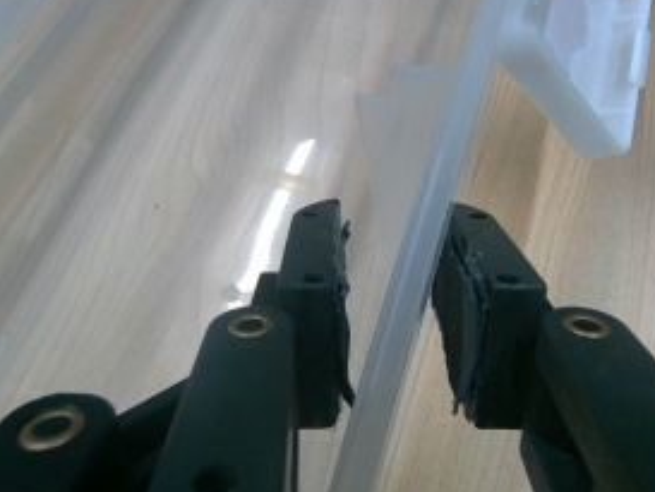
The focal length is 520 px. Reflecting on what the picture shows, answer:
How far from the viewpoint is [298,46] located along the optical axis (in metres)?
0.240

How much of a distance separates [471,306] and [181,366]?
0.125 metres

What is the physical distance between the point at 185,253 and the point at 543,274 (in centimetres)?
12.9

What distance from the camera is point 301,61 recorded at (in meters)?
0.235

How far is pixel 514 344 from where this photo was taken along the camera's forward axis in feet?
0.257

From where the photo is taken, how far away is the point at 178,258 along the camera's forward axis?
19.8 centimetres

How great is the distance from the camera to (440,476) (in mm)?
149

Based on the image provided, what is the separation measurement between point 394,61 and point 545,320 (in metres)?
0.177

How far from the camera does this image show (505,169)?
193mm

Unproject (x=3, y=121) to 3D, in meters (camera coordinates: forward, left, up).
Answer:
(0.247, 0.149, 0.058)

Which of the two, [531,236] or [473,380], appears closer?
[473,380]

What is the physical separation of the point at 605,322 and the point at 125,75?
9.41 inches

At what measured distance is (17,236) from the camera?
215mm

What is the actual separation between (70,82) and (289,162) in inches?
4.83

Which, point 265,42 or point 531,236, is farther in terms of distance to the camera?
point 265,42

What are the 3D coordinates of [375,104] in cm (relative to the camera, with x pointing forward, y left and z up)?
(21.6, -2.0, 5.8)

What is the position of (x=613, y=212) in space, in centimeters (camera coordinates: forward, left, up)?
(17.7, -10.0, 1.2)

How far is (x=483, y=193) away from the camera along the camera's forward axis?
0.189 m

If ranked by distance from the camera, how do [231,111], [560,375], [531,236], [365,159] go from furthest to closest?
[231,111], [365,159], [531,236], [560,375]

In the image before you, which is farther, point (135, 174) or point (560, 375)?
point (135, 174)

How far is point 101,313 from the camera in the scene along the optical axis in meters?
0.193

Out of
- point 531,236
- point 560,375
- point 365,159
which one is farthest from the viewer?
point 365,159

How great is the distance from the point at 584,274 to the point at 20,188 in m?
0.226
